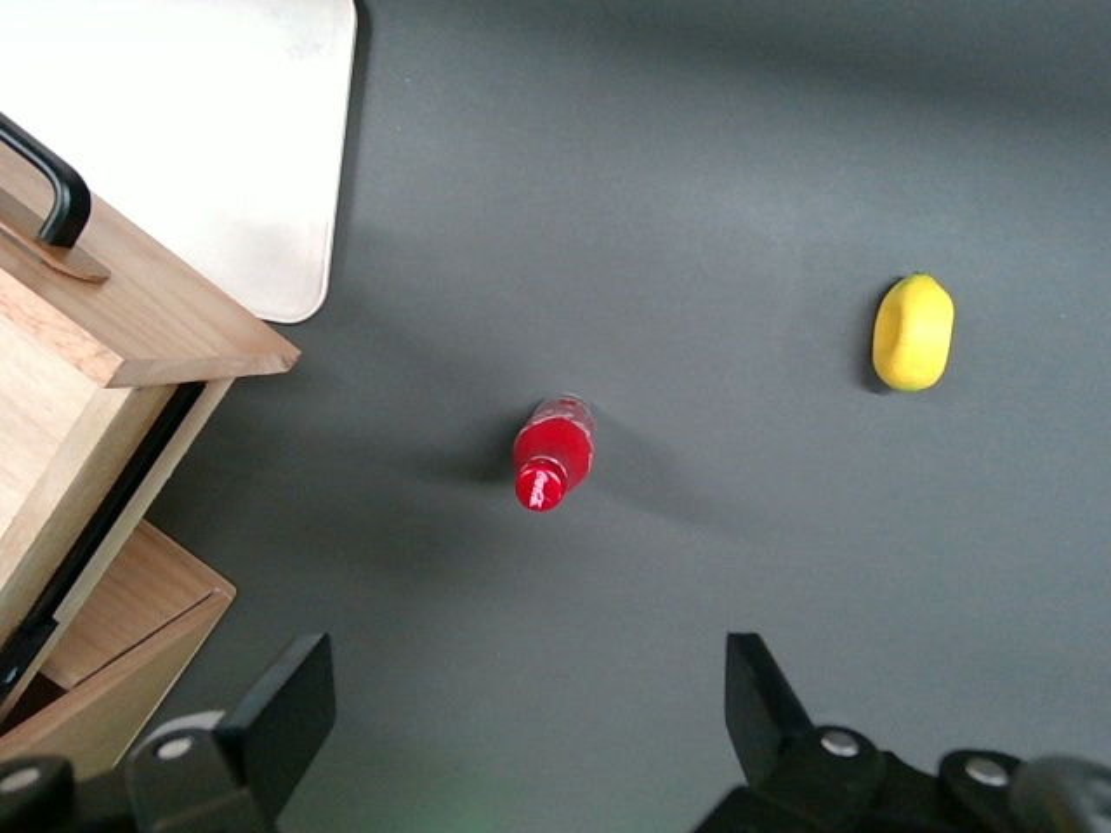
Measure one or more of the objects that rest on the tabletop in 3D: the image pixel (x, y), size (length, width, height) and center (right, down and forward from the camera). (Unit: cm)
- red bottle: [552, 453]; [4.9, 4.3, 19.2]; [0.2, 1.2, 46.4] cm
- yellow lemon: [913, 323]; [8.4, 4.5, 4.5]; [26.8, -6.4, 50.3] cm

